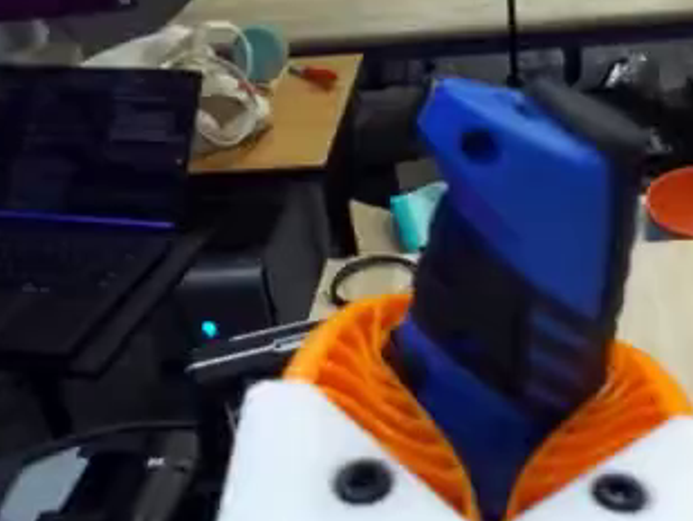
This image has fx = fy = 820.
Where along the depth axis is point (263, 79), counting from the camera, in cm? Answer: 167.1 centimeters.
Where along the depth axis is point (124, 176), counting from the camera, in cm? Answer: 101.0 centimeters.
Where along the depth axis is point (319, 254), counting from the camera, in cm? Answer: 178.4 centimeters.
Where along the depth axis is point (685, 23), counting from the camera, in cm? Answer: 195.5 centimeters.
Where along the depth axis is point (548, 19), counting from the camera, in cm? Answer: 199.2 centimeters.
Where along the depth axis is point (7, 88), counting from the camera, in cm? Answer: 107.9 centimeters.
